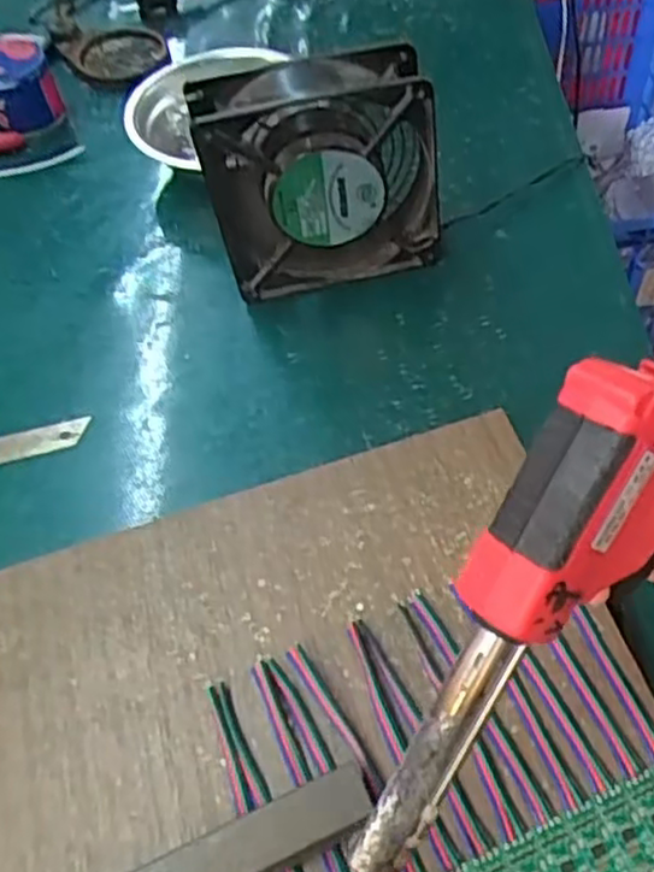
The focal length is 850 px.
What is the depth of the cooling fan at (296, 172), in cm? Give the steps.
Edges: (201, 174), (436, 124)
True size ≈ 13.2 cm
Apparent size = sqrt((436 - 201)^2 + (174 - 124)^2) = 240 px
Depth = focal length * true size / apparent size = 850 * 13.2 / 240 = 46.8 cm
